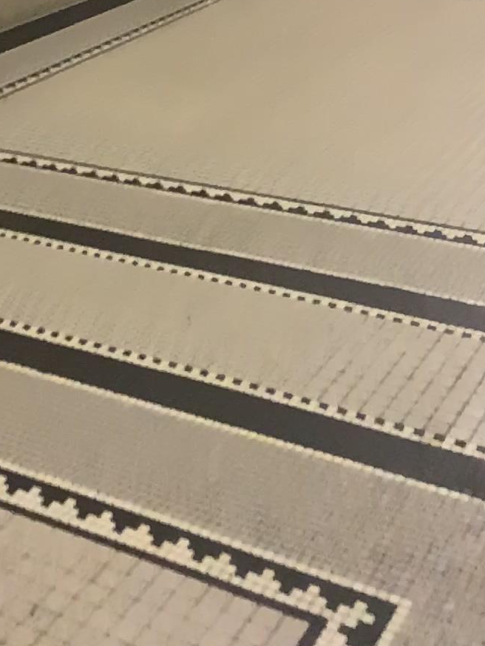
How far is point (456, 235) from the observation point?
10.4 ft

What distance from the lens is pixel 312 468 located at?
2253 mm

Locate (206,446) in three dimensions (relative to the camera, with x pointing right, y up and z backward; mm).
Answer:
(-70, -236, -2327)

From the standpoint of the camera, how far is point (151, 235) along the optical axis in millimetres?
3205

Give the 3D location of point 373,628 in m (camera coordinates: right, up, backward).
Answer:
(0.20, -0.46, -1.89)

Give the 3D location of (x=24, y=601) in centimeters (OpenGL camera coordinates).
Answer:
(-35, -44, -193)

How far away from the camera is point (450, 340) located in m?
2.68

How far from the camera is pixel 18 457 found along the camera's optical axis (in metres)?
2.29

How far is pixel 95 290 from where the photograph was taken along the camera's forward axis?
2.91m

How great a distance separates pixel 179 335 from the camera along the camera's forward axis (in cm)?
270

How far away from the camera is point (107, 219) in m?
3.31

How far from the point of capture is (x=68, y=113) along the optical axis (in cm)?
415
